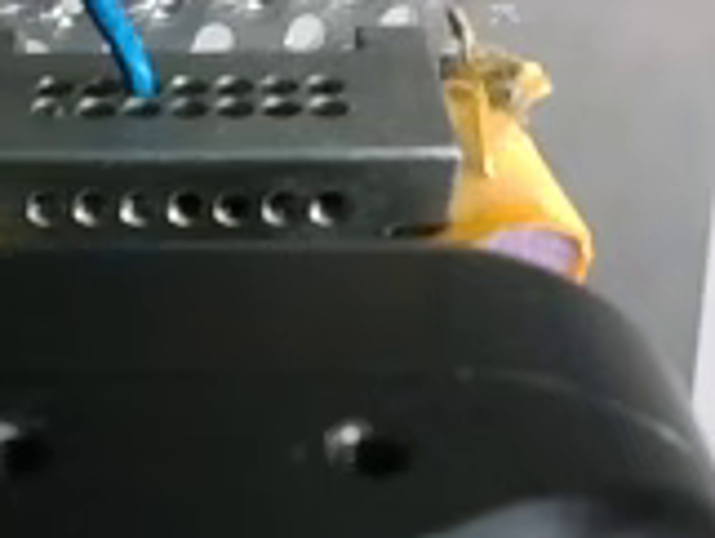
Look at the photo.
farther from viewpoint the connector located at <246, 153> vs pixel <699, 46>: pixel <699, 46>
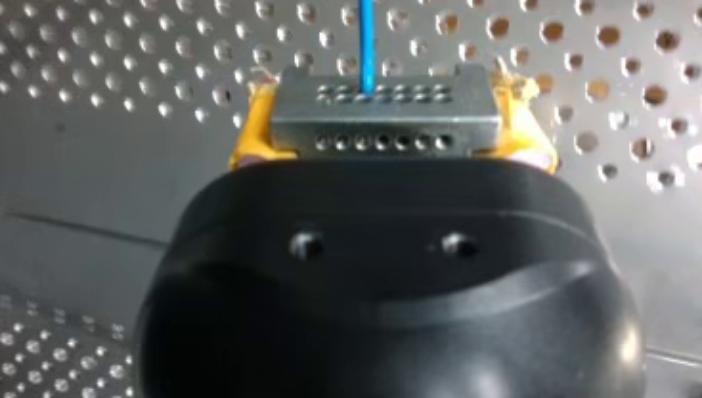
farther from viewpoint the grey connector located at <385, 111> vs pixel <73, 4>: pixel <73, 4>
